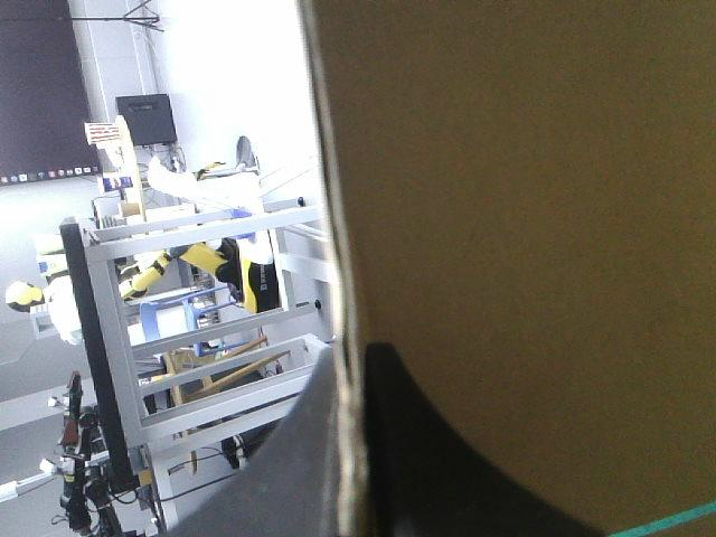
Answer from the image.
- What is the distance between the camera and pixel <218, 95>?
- 384.5 cm
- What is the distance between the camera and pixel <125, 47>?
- 500.9 cm
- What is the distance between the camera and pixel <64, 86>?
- 474.4 cm
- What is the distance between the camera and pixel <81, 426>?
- 191.0 cm
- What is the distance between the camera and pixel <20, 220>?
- 460.3 cm
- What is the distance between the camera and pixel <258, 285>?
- 350.1 cm
